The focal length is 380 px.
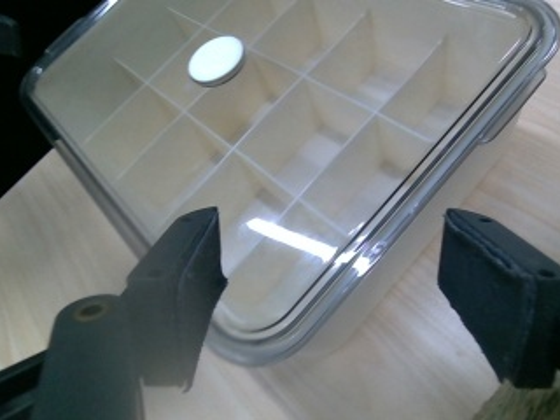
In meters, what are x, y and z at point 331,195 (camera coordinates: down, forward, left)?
(-0.009, 0.220, -0.030)

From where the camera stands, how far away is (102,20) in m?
0.30

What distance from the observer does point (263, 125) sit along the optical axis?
23.6cm

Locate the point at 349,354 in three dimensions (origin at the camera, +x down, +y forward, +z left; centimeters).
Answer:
(7.7, 20.2, -3.7)

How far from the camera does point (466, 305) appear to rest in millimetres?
87

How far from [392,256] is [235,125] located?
0.17 metres

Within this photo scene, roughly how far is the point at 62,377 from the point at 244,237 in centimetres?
20.3

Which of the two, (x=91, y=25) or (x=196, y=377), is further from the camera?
(x=91, y=25)

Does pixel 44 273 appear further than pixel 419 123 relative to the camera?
Yes

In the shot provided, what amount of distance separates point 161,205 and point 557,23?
25.1 cm

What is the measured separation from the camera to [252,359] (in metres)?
0.14

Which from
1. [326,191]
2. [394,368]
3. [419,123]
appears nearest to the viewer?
[394,368]

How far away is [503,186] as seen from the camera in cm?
21.0

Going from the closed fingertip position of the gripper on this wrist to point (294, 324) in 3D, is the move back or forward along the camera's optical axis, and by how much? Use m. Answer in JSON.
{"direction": "forward", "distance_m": 0.026}

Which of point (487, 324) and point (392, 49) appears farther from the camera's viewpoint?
point (392, 49)

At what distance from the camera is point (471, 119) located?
0.15 metres

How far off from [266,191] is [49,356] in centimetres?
20.8

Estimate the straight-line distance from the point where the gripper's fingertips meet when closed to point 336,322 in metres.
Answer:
0.08

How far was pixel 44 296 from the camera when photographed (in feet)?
0.99

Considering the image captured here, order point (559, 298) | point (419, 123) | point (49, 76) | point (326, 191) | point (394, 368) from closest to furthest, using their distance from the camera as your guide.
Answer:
1. point (559, 298)
2. point (394, 368)
3. point (326, 191)
4. point (419, 123)
5. point (49, 76)

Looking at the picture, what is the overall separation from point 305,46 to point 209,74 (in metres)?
0.11

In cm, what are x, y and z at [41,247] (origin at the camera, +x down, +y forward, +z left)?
(3.2, 32.8, 20.1)

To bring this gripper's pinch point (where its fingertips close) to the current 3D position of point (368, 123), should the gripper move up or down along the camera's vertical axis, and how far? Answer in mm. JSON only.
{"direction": "up", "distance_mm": 53}

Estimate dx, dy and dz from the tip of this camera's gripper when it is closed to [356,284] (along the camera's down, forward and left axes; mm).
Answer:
(21, 27, -14)

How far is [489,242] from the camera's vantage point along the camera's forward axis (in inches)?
3.08

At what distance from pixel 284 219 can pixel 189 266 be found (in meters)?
0.12

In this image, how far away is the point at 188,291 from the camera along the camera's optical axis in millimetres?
77
